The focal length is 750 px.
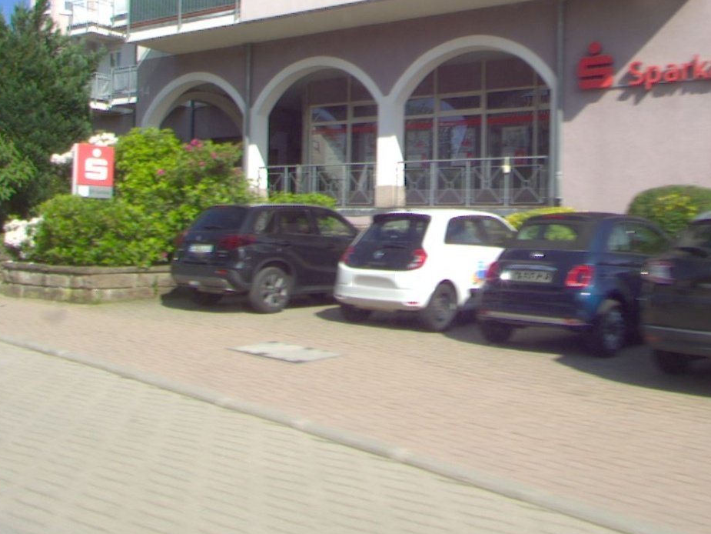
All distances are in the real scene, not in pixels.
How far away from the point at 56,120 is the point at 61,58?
1654mm

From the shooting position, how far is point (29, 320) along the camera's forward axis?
1093cm

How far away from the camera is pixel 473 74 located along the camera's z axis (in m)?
17.2

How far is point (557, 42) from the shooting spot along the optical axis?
13636 millimetres

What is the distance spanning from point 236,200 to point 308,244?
114 inches

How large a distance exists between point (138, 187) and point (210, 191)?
158cm

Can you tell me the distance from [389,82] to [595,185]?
5100mm

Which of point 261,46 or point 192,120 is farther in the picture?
point 192,120

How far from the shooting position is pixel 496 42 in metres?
14.4

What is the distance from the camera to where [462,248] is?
32.7 ft

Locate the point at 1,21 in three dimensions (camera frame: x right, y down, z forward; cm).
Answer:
(-903, -610, 2002)

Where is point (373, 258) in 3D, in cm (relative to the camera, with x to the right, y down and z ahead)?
(25, -12, 983)

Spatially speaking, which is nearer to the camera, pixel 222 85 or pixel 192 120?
pixel 222 85

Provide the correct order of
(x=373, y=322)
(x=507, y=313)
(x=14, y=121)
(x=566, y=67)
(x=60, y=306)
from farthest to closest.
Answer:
(x=14, y=121), (x=566, y=67), (x=60, y=306), (x=373, y=322), (x=507, y=313)

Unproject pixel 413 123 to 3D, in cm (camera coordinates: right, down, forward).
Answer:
(147, -349, 1885)

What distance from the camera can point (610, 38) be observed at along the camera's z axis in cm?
1307

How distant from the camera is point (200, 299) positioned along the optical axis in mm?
12273

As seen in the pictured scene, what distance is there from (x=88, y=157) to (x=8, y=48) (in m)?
7.47

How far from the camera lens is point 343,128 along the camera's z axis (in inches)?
770

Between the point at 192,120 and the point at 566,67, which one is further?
the point at 192,120

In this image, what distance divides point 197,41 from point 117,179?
4.89 meters

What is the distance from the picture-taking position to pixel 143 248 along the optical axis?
1286 centimetres

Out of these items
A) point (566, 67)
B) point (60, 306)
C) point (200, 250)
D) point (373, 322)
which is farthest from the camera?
point (566, 67)
